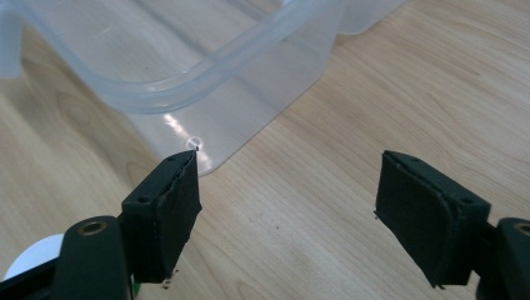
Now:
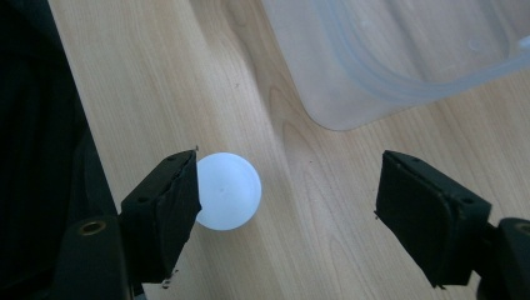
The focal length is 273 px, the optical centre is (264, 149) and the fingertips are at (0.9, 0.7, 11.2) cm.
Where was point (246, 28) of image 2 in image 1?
[90, 124]
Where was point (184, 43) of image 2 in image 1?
[28, 160]
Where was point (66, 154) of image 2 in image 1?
out of view
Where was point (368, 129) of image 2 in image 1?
[233, 161]
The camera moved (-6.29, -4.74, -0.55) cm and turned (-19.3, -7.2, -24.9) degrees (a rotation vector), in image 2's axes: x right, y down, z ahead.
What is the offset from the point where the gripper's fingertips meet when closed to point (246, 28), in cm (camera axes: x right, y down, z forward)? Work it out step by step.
Match in image 1: (90, 124)
Lens distortion: small
With the camera's turn undone = (90, 124) rotated by (19.3, 7.2, 24.9) degrees = (163, -40)
Shift in x = 163 - 246 = -83 px
Pixels from centre = 163 - 264 = -101 px
Depth = (focal length * move right - pixels from centre * move ahead) / shift = (273 * (-6.29) - (-101) * (-0.55)) / (-83) = (-1717.17 - 55.55) / (-83) = -1772.72 / (-83) = 21.4 cm
Right of the camera = (x - centre x) * depth / focal length = (246 - 264) * 21.4 / 273 = -1.4 cm
Down from the camera = (y - centre y) * depth / focal length = (28 - 149) * 21.4 / 273 = -9.5 cm
From the fingertips = (right, down, depth) - fingertips = (-1.4, -9.5, 21.4) - (0.9, 0.7, 11.2) = (-2.3, -10.2, 10.2) cm
Would the fingertips close on that exact spot? no
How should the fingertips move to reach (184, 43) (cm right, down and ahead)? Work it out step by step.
Match in image 1: (28, 160)
Lens distortion: small
With the camera's turn undone = (28, 160) rotated by (19.3, 7.2, 24.9) degrees = (98, -25)
Shift in x = 98 - 184 = -86 px
Pixels from centre = 98 - 264 = -166 px
Depth = (focal length * move right - pixels from centre * move ahead) / shift = (273 * (-6.29) - (-166) * (-0.55)) / (-86) = (-1717.17 - 91.3) / (-86) = -1808.47 / (-86) = 21.0 cm
Right of the camera: about -6.2 cm
Down from the camera: about -8.3 cm
From the fingertips = (right, down, depth) - fingertips = (-6.2, -8.3, 21.0) - (0.9, 0.7, 11.2) = (-7.1, -9.0, 9.8) cm
Would the fingertips close on that exact spot? no
